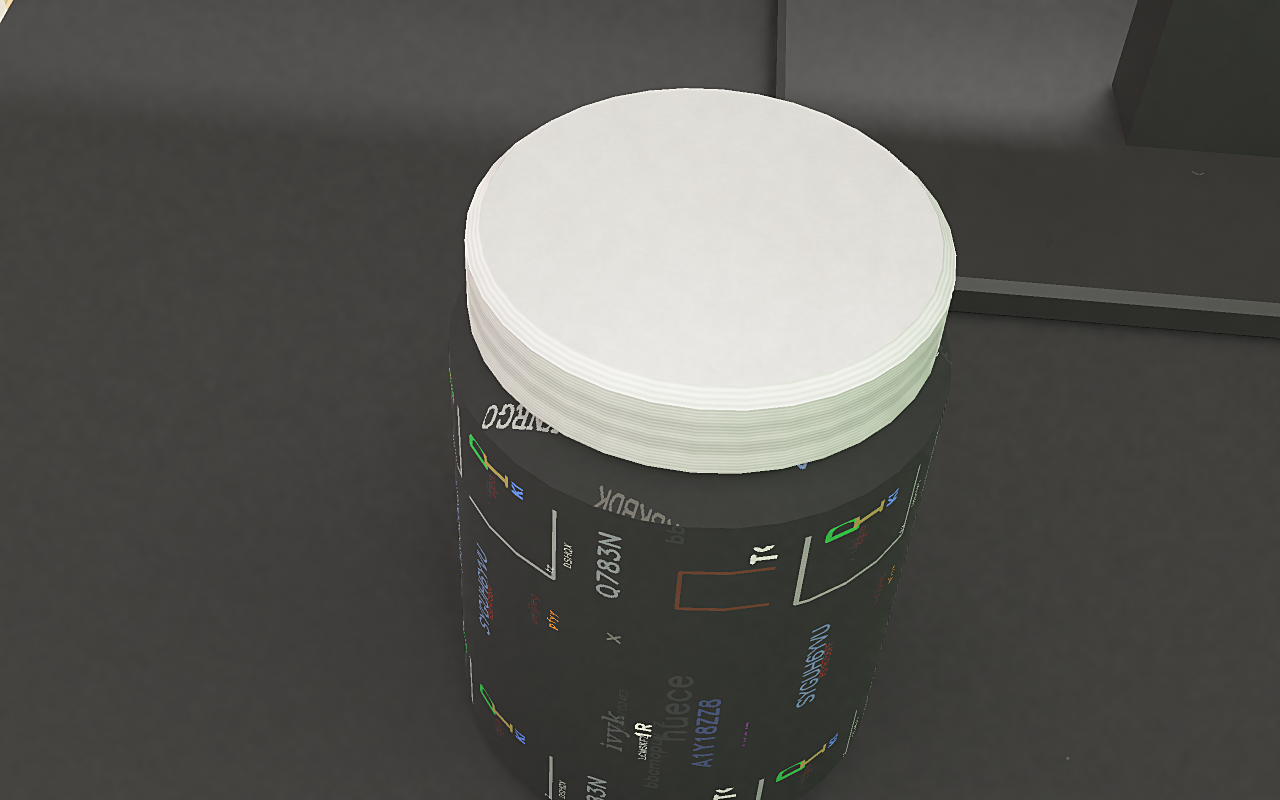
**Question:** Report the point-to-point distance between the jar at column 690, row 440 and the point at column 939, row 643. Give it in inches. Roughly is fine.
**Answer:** Approximately 4in.

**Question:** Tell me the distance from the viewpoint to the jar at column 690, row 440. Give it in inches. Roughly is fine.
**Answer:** The depth is 7in.

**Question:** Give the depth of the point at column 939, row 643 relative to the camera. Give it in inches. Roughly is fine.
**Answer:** Roughly 11in from the viewpoint.

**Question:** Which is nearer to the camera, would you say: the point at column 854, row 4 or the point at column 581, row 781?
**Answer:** The point at column 581, row 781 is in front.

